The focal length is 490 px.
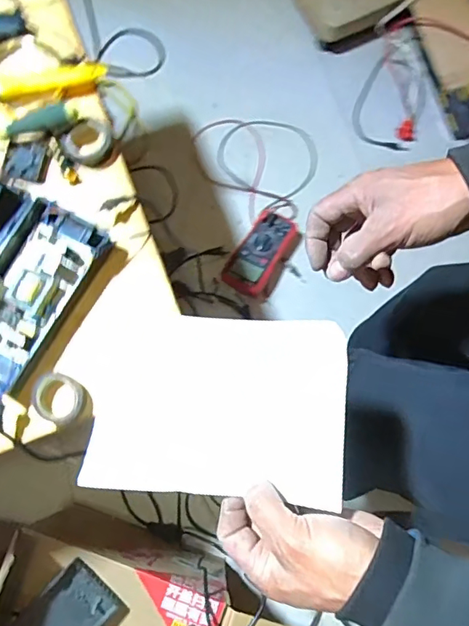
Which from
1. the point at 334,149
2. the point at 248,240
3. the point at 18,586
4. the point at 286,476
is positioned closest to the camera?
the point at 286,476

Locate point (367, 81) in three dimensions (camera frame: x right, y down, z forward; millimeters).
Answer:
(305, -531, 1172)

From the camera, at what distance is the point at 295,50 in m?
1.197

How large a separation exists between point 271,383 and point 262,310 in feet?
2.200

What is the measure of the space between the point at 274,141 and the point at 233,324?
2.860 feet

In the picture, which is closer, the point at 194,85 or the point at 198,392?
the point at 198,392

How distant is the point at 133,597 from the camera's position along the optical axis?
0.662 meters

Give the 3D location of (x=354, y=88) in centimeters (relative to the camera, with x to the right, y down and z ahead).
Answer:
(27.9, -51.9, 118.0)

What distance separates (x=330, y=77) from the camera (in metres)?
1.184

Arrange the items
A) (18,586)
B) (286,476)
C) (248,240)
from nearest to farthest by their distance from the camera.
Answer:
(286,476) → (18,586) → (248,240)

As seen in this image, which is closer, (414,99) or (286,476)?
(286,476)

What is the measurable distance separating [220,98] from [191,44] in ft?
0.539

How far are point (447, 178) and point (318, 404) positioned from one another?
0.184 meters

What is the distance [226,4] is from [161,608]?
1304 millimetres

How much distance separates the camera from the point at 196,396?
0.369 meters

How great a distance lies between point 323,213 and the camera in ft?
1.375

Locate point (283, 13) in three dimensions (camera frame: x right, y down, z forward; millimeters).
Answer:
(114, -706, 1204)

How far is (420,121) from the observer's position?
3.743ft

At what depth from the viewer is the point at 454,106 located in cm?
111.0

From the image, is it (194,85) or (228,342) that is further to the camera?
(194,85)

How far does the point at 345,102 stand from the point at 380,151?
152 mm

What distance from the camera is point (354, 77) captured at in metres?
1.176

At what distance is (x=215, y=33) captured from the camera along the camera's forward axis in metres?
1.225
